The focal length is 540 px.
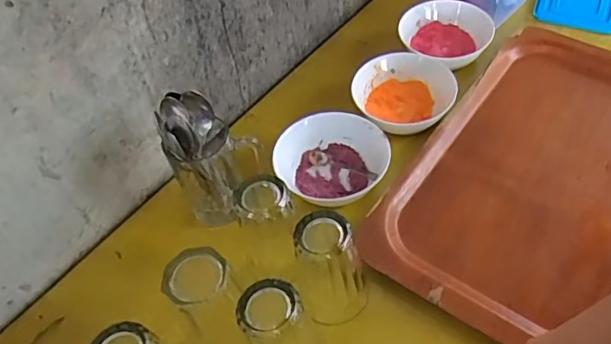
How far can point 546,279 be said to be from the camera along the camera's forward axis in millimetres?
593

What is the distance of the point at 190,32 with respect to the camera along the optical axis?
682 millimetres

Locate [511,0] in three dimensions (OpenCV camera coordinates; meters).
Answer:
(0.343, -0.287, 0.871)

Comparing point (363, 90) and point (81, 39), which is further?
point (363, 90)

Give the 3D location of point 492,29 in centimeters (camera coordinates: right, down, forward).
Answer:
(29.9, -22.7, 83.9)

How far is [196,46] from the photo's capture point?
2.295 feet

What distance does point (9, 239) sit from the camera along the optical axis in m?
0.618

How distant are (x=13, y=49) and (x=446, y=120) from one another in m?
0.500

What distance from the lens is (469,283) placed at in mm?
598

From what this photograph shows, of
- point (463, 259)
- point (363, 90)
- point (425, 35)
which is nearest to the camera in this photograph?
point (463, 259)

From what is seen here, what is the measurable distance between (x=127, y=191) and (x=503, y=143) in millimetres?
495

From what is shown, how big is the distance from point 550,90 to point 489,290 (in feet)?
1.129

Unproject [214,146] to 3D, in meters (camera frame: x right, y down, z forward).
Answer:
(-0.098, -0.029, 0.608)

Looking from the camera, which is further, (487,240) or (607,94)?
(607,94)

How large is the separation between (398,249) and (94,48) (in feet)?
1.288

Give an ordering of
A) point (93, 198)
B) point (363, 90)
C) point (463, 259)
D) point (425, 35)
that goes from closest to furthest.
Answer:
point (463, 259)
point (93, 198)
point (363, 90)
point (425, 35)

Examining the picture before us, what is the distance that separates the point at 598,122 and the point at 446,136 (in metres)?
0.223

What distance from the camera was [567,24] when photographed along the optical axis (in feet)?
2.832

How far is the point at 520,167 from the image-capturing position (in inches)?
27.18

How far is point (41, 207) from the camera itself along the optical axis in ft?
2.069

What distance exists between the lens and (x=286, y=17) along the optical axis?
0.823 metres

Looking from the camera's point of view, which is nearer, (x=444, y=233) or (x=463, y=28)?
(x=444, y=233)

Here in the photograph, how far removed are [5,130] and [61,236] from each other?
0.171 meters
